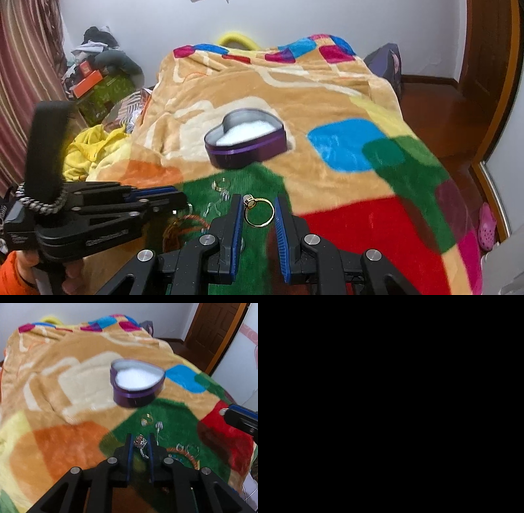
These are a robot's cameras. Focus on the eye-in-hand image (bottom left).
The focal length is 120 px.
### Give me the depth of the blanket at [65, 389].
About 19.5 cm

### How far is pixel [60, 317] to the blanket at [65, 389]?
About 127.0 cm

### Estimate the distance between the camera and pixel [159, 433].
About 16.3 cm

### Is pixel [174, 370] or is pixel [221, 319] the farther one from the camera?
Pixel [221, 319]

### Report the depth value at pixel [179, 304].
About 120.1 cm

### Depth of pixel [179, 457] from the viewer?
About 13.8 cm

### What distance separates pixel [82, 346] from the camera?
About 25.8 cm

### Along the viewing direction, how far away is pixel [60, 317]?
About 85.2 cm

